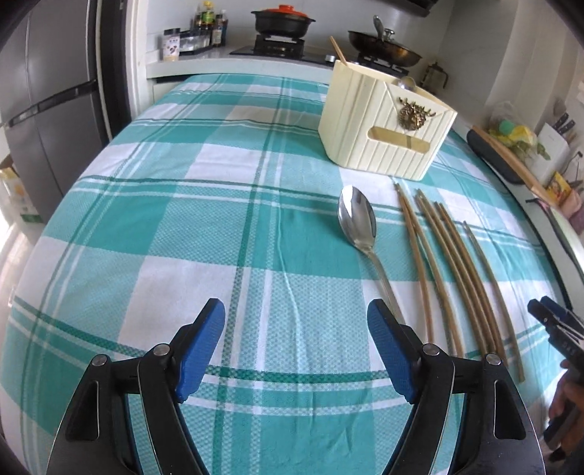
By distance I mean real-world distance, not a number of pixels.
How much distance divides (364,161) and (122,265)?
29.1 centimetres

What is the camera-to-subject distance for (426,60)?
0.857 m

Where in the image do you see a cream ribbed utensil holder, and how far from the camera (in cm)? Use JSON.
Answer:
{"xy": [384, 129], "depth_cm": 24.5}

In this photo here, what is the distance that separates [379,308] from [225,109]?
16.12 inches

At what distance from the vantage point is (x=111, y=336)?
4.60 inches

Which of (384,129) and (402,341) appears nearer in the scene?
(402,341)

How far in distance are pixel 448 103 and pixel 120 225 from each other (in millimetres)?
1331

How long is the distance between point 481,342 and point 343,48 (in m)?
1.301

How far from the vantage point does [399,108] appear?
0.221 m

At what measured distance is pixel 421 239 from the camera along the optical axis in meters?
0.226

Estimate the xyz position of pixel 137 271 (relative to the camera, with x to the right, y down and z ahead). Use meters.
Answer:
(-0.122, 0.026, 0.154)

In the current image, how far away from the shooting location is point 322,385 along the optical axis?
12.7 centimetres

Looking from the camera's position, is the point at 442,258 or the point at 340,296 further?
the point at 442,258

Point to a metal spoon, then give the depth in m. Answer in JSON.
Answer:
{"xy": [359, 225], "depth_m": 0.206}

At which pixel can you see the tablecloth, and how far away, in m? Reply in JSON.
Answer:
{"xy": [182, 225], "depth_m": 0.190}

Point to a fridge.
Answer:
[38,103]

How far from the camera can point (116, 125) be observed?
0.539m

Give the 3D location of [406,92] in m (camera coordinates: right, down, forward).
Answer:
(0.128, -0.163, 0.205)

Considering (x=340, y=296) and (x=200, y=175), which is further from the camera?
(x=200, y=175)

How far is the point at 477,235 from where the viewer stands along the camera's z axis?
0.862ft

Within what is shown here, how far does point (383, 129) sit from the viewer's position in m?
0.245

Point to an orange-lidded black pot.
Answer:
(283, 17)
